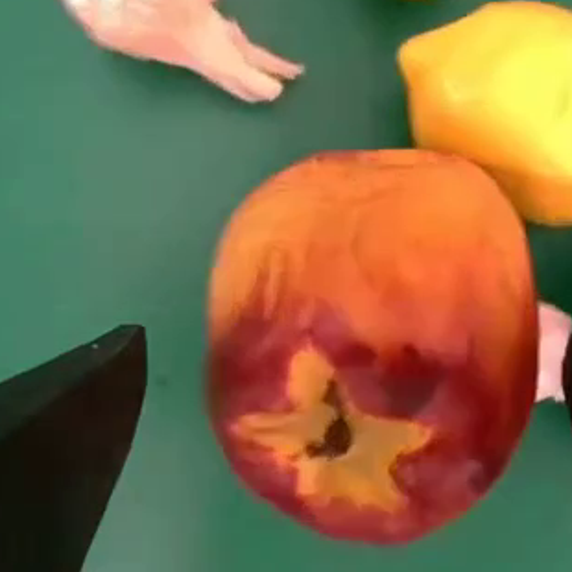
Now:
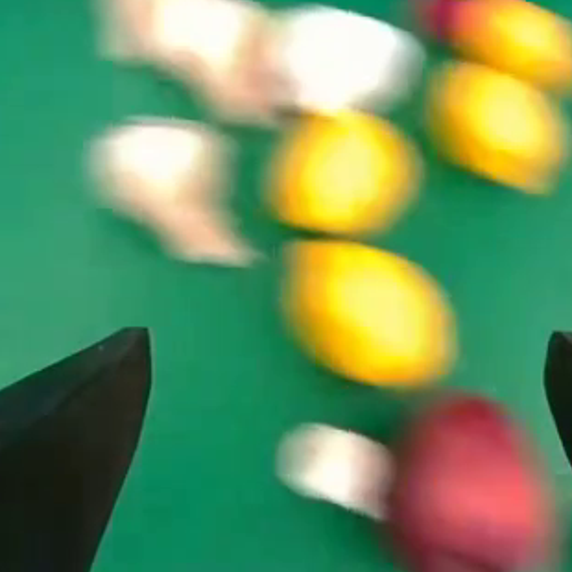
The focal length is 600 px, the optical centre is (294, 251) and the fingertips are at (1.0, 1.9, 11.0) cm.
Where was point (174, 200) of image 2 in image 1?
[181, 16]
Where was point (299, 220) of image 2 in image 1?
out of view
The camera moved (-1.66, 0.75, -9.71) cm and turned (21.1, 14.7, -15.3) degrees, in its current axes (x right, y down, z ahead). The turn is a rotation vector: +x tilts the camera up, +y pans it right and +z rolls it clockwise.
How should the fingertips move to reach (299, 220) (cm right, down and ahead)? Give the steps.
In image 1: out of view, so can't triangulate
Depth by eye ≈ 28.4 cm
Right of the camera = (x − centre x) × depth ÷ focal length = (299 − 294) × 28.4 ÷ 600 = 0.2 cm
Down from the camera = (y − centre y) × depth ÷ focal length = (220 − 251) × 28.4 ÷ 600 = -1.5 cm
From the fingertips = (right, down, depth) − fingertips = (0.2, -1.5, 28.4) − (1.0, 1.9, 11.0) = (-0.8, -3.4, 17.4) cm
Is that point where the fingertips would close? no
